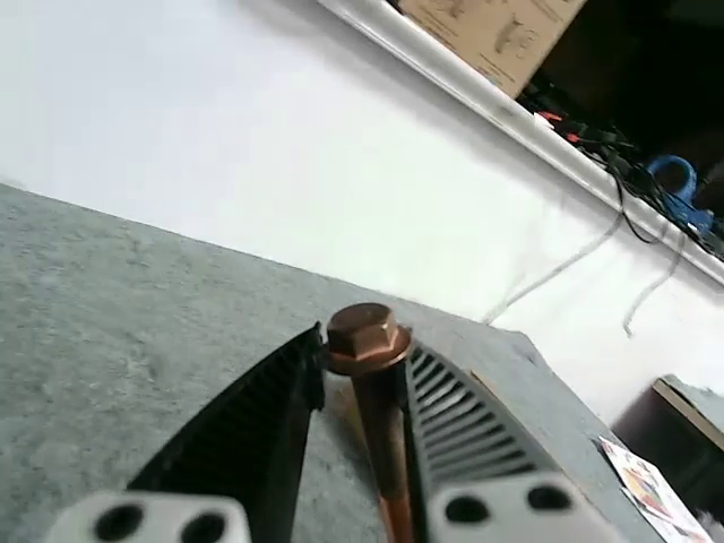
Question: Please determine how far apart the spot at 532,18 and the spot at 671,523 are. Use cm.
Answer: It's about 58.0 centimetres.

Question: Please determine how far apart the spot at 300,45 and the spot at 151,169 are. Use cm.
Answer: It's about 16.4 centimetres.

Question: Please determine how far apart the spot at 662,438 and the spot at 214,481 are. Use cm.
Answer: It's about 128.6 centimetres.

Question: Report the depth value at the spot at 214,481. Use cm.
Answer: It's roughly 8.3 centimetres from the lens.

Question: Which is closer to the camera if you compare the spot at 662,438 and the spot at 163,261?
Answer: Closer: the spot at 163,261

Question: depth of the spot at 671,523
Use cm.
Answer: 51.9 centimetres or so.

